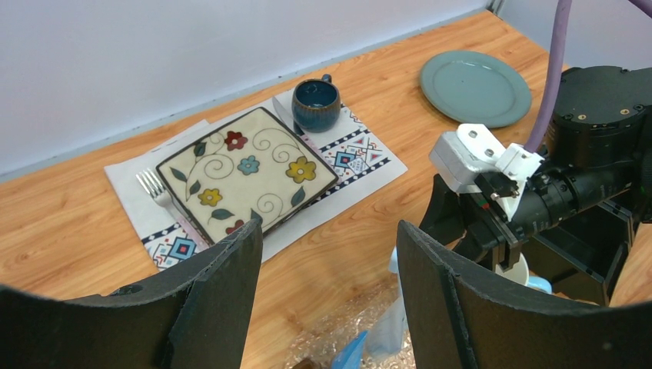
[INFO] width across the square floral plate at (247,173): 0.21 m
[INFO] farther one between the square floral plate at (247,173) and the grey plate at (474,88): the grey plate
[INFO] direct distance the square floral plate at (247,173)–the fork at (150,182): 0.15 m
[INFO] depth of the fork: 0.52 m
